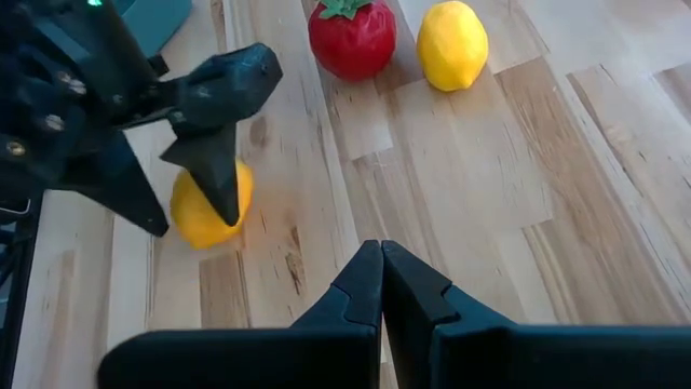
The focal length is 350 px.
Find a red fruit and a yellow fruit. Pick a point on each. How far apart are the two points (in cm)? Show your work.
Red fruit: pixel (351, 23), depth ~ 24.0 cm
Yellow fruit: pixel (451, 38), depth ~ 23.3 cm
Difference across the image ~ 6.8 cm
Depth difference = 24.0 - 23.3 = 0.7 cm
Straight-line distance = sqrt(difference across the image**2 + depth difference**2) = sqrt(6.8**2 + 0.7**2) = 6.8 cm
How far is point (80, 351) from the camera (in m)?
0.281
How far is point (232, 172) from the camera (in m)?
0.221
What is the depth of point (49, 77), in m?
0.138
